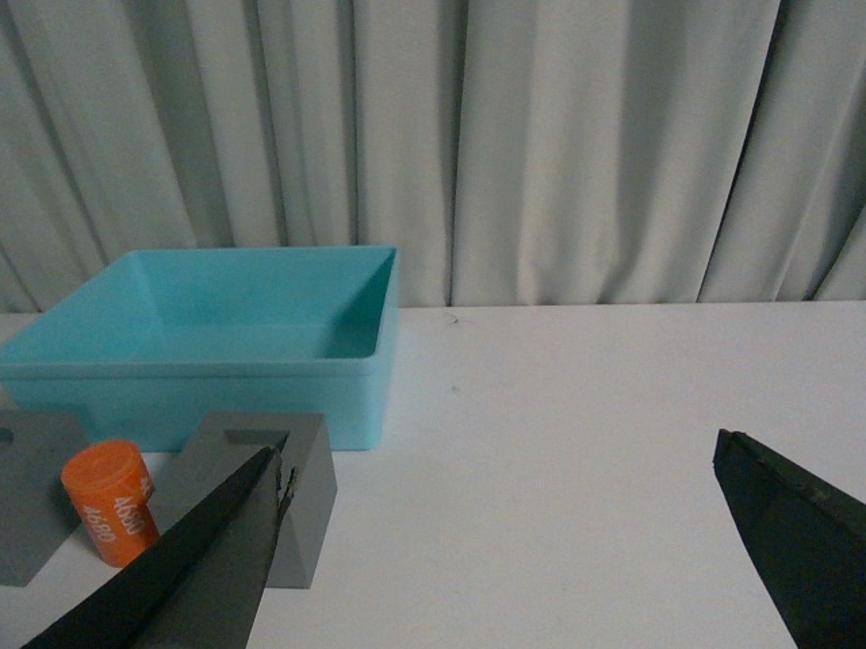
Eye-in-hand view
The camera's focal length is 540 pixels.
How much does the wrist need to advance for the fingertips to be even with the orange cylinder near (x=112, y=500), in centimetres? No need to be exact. Close to 17cm.
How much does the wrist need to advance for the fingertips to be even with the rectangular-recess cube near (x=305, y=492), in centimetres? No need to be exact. Close to 18cm.
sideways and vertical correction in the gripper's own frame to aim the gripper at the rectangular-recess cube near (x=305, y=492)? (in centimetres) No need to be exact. It's 9cm to the left and 20cm down in the gripper's frame.
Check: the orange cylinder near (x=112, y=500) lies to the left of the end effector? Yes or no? yes
